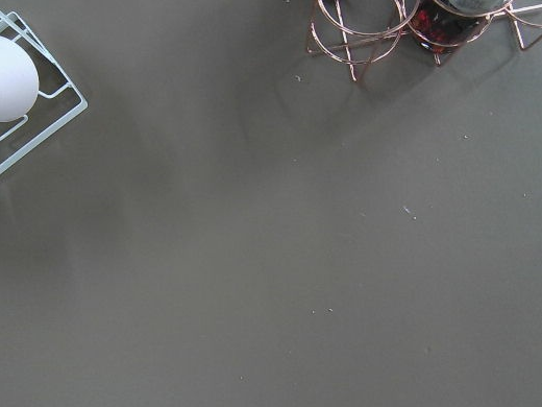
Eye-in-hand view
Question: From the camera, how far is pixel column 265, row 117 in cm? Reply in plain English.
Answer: 51 cm.

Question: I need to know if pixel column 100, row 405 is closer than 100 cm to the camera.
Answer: yes

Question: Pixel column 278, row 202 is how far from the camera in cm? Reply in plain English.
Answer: 50 cm, roughly.

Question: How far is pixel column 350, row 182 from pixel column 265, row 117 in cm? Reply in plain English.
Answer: ~11 cm

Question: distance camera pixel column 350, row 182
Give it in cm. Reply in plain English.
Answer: That's 50 cm.

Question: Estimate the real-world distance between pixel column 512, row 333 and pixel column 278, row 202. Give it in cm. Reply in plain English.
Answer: Roughly 26 cm in a straight line.

